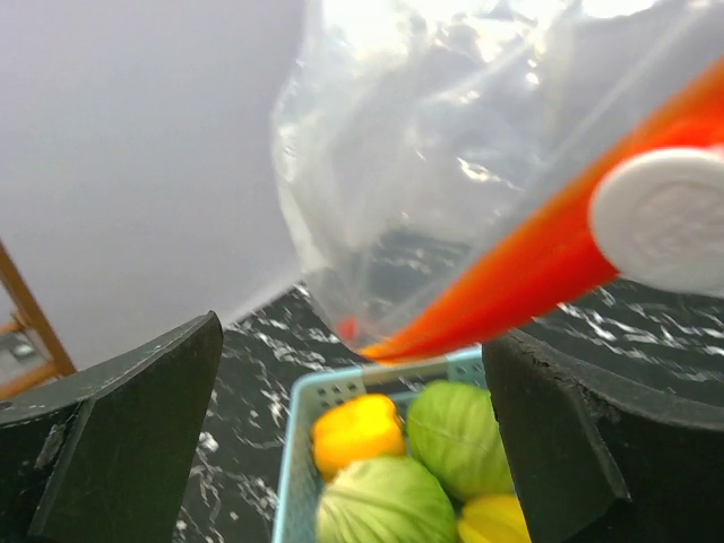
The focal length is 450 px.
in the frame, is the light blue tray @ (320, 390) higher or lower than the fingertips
Lower.
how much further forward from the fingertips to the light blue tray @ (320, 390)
Roughly 10.2cm.
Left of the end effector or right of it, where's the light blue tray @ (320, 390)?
Left.
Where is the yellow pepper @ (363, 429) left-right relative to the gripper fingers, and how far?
Right: 1.0cm.
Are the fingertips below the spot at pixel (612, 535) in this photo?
No.
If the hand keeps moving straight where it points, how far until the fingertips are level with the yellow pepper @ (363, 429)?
Roughly 5.9cm.
